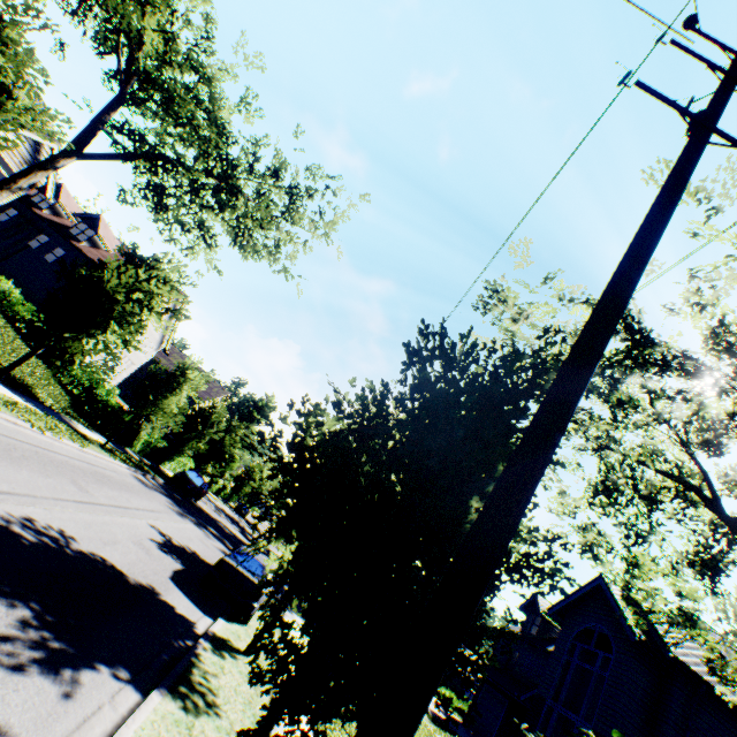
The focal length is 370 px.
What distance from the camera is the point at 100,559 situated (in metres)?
7.98

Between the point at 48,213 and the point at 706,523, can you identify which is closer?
the point at 706,523

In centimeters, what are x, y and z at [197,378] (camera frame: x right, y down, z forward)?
(-914, 52, 1969)

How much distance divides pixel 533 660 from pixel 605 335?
32.2 m

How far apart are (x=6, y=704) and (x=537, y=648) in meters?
31.8

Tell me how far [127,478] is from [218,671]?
1289cm

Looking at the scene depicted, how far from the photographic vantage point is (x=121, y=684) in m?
5.18

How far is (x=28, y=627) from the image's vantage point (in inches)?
187

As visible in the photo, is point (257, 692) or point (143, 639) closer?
point (143, 639)

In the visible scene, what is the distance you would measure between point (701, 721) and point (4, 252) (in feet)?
163

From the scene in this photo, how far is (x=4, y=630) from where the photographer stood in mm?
4426

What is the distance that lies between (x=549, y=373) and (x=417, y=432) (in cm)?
185

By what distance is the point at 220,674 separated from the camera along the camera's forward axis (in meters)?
7.36

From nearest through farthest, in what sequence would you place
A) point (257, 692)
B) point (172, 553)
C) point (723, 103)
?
point (723, 103) → point (257, 692) → point (172, 553)

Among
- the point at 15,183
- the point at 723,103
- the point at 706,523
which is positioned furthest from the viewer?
the point at 15,183

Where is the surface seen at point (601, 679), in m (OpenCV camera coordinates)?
(10.56, 14.11, 16.69)

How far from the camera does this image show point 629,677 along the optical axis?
42.3 feet

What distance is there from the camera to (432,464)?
150 inches

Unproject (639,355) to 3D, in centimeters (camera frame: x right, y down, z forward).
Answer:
(526, -26, 715)

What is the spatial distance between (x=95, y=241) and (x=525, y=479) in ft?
137

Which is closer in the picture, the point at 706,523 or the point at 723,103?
the point at 723,103

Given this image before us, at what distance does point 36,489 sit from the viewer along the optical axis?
27.9ft

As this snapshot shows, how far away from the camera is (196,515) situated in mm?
23453
